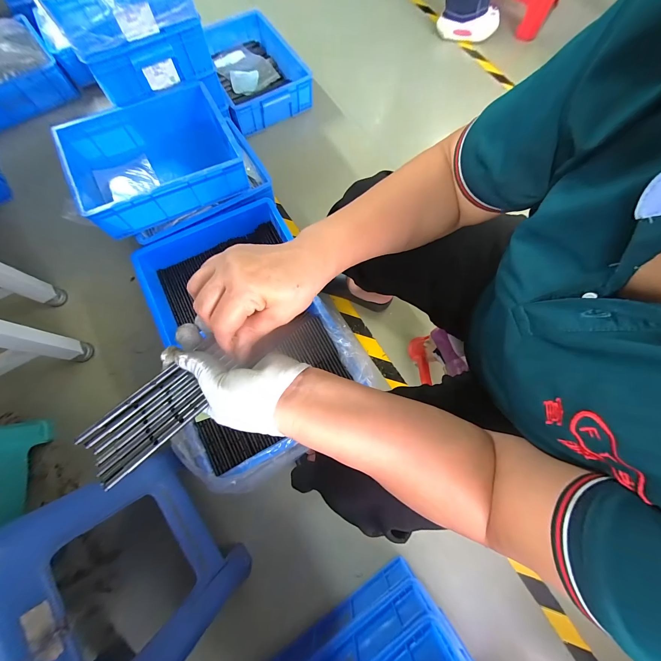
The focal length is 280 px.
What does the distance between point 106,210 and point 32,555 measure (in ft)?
2.19

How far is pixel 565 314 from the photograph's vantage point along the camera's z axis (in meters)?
0.19

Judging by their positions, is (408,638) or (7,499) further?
(7,499)

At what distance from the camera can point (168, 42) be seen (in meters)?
0.72

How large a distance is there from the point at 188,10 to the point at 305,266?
94.1 centimetres

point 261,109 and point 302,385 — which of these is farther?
point 261,109

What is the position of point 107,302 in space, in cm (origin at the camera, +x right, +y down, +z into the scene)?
(-69.4, -8.7, 86.4)

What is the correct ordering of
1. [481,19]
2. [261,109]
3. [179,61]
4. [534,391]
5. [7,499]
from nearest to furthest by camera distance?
1. [534,391]
2. [7,499]
3. [179,61]
4. [261,109]
5. [481,19]

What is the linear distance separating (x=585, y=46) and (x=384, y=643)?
0.77m

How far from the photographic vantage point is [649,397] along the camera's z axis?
13.9 cm

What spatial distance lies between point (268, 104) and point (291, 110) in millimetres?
97

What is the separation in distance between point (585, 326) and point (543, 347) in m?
0.03

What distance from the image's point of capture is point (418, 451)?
0.755 ft

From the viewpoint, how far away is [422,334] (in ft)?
2.59

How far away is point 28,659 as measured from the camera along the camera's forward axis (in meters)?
0.28

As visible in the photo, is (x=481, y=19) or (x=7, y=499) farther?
(x=481, y=19)

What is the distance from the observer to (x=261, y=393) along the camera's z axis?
0.22 meters

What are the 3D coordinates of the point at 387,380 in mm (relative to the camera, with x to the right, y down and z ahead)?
(157, 137, 759)

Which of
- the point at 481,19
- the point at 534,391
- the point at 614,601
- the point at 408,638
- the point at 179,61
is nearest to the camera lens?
the point at 614,601

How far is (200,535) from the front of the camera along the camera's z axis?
561 mm

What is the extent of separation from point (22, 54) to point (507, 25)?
182.8 cm

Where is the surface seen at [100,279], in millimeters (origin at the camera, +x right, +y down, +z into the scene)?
(-718, -157, 865)

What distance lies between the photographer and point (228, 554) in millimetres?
606
